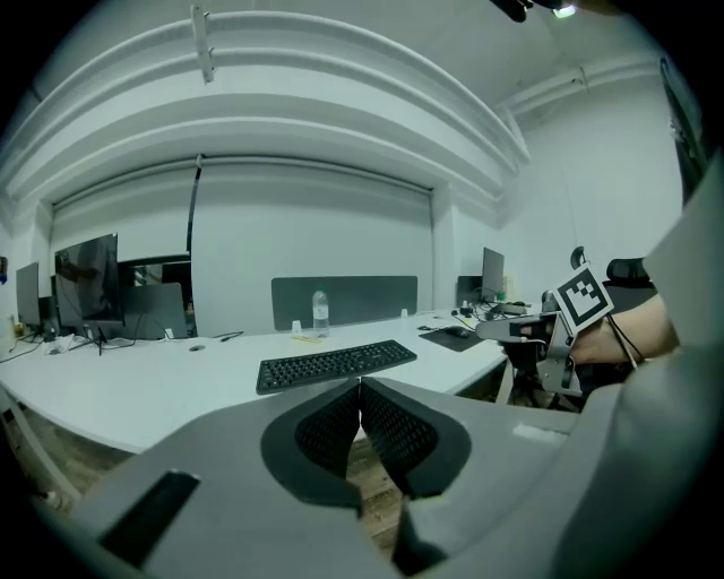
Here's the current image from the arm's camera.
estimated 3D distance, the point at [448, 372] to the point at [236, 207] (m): 1.250
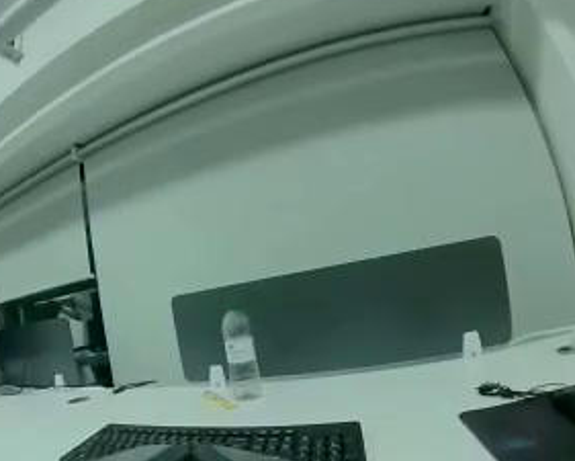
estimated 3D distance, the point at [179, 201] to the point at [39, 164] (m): 0.818
